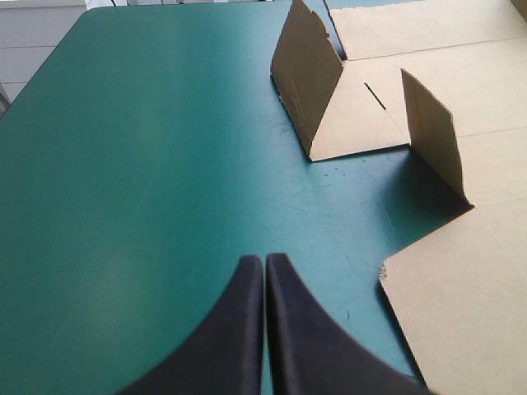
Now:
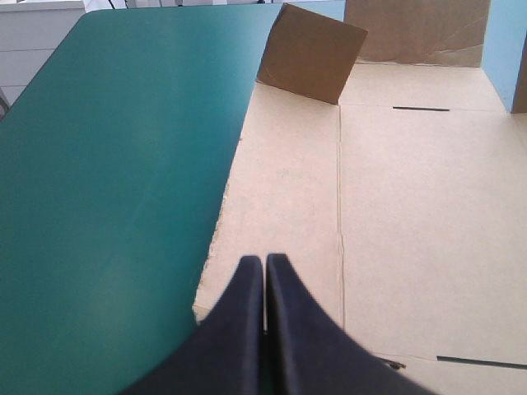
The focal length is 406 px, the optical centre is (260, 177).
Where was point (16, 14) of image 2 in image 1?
[16, 11]
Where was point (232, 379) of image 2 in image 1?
on the gripper
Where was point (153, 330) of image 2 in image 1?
[153, 329]
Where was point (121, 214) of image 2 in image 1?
[121, 212]
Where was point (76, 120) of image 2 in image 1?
[77, 117]
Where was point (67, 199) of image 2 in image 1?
[67, 197]
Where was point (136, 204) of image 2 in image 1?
[136, 202]
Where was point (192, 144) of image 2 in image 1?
[193, 142]
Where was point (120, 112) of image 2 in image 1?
[121, 109]
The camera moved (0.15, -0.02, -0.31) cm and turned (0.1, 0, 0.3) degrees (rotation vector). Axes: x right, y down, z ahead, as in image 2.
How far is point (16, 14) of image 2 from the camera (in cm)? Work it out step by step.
Same point in image 1: (16, 11)
Lens distortion: small
Corrected for the turn = (16, 11) rotated by (-0.1, 0, -0.3) degrees = (15, 13)
Parallax in x = 15 - 16 = -1 px, too small to triangulate
Depth ≈ 148.4 cm
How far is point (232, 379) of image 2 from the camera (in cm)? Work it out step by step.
Same point in image 1: it moves with the camera, so can't triangulate
Depth ≈ 6.1 cm
